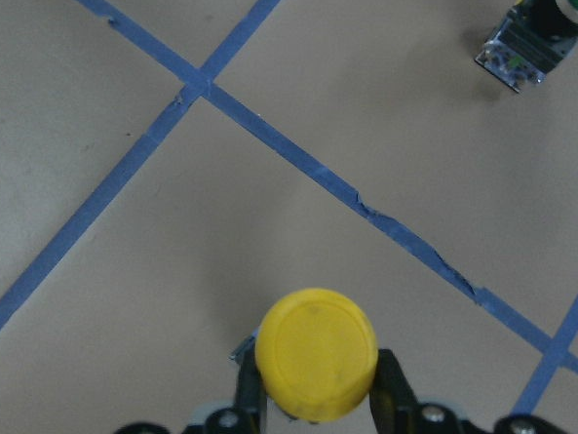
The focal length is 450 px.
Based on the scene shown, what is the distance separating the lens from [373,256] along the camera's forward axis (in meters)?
0.240

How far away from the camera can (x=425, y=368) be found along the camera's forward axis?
0.768ft

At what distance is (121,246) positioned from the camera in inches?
9.00

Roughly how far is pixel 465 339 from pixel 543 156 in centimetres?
11.2

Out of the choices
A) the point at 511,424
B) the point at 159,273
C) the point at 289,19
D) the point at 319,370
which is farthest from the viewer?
the point at 289,19

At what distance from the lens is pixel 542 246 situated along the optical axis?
24.9 cm

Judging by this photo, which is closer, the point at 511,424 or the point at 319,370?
the point at 511,424

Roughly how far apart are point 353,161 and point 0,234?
0.604 ft

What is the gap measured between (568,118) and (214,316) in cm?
22.6

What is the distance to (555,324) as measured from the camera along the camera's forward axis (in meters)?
0.244

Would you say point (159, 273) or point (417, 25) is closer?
point (159, 273)

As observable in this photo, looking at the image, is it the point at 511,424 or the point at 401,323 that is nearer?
the point at 511,424

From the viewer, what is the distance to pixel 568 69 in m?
0.264

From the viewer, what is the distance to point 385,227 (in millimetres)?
242

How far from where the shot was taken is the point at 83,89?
0.779 ft

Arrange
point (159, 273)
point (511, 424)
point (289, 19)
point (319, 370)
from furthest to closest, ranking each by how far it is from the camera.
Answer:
point (289, 19)
point (159, 273)
point (319, 370)
point (511, 424)

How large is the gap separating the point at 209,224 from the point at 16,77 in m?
0.128

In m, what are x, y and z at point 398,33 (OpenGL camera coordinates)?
(0.062, 0.104, -0.258)

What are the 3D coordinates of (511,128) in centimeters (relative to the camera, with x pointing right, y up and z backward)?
(12.5, 5.0, -25.6)

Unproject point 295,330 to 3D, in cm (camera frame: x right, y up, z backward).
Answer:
(0.2, -3.6, -14.4)

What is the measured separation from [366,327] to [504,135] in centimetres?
16.6

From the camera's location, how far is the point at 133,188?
0.233 meters

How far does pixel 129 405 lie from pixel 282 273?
9.8cm
